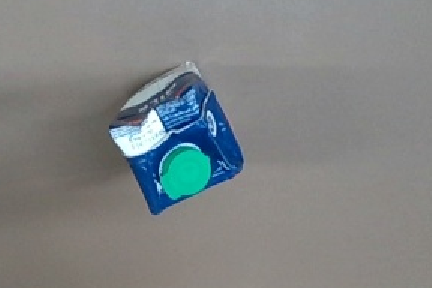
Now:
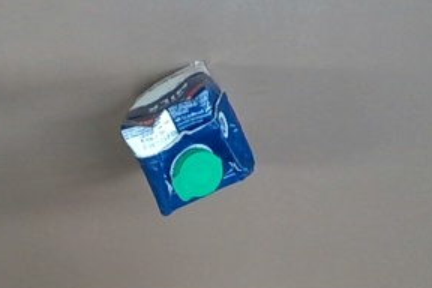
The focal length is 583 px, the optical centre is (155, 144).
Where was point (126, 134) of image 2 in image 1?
[115, 133]
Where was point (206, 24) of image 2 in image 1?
[196, 25]
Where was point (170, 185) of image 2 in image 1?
[159, 183]
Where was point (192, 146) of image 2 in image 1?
[181, 144]
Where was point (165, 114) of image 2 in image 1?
[153, 113]
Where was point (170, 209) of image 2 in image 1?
[159, 207]
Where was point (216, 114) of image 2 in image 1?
[204, 113]
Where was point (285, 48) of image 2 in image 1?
[276, 47]
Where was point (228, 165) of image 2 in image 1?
[217, 163]
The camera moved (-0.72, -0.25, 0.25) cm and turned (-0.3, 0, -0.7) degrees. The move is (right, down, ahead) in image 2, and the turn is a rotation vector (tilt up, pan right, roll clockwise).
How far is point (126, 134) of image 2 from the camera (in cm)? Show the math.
Match in image 1: (115, 133)
Lens distortion: small
Without the rotation = (115, 133) rotated by (0.3, 0, 0.7) degrees = (115, 129)
Parallax in x = 115 − 126 = -11 px
Pixels from centre = 115 − 155 = -40 px
Depth = (focal length × move right − pixels from centre × move ahead) / parallax = (583 × (-0.72) − (-40) × 0.25) / (-11) = (-419.76 − (-10)) / (-11) = -409.76 / (-11) = 37.3 cm
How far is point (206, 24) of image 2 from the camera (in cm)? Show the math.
Match in image 1: (196, 25)
Lens distortion: small
Without the rotation = (196, 25) rotated by (0.3, 0, 0.7) degrees = (198, 22)
Parallax in x = 198 − 206 = -8 px, too small to triangulate
Depth ≈ 54.2 cm
